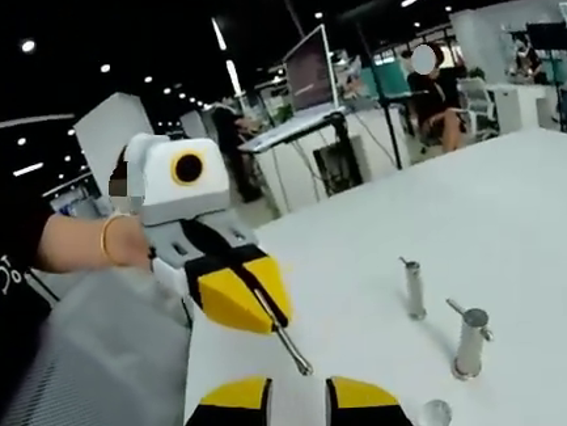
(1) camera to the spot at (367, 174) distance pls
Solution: 88 inches
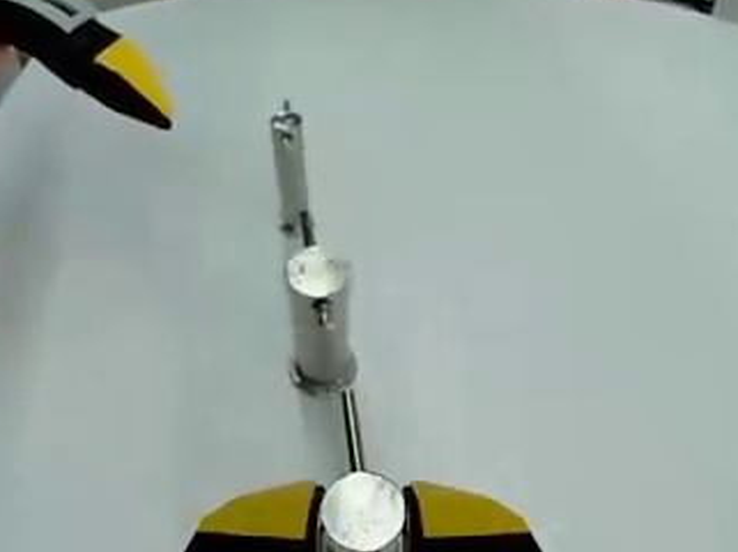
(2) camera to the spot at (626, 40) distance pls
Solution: 17 inches
